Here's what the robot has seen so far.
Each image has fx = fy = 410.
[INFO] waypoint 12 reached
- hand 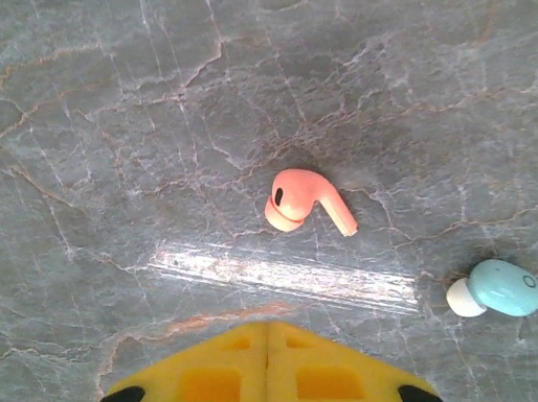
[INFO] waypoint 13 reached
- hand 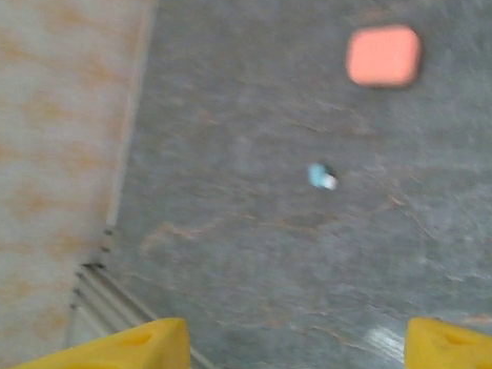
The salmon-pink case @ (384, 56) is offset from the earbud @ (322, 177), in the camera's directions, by 0.05 metres to the right, 0.10 metres up and 0.04 metres back.
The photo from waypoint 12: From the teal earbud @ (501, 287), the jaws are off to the left as seen in the photo.
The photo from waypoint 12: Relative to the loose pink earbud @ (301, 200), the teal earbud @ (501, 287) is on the right in the image.
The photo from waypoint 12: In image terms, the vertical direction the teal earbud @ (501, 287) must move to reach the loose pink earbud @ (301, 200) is up.
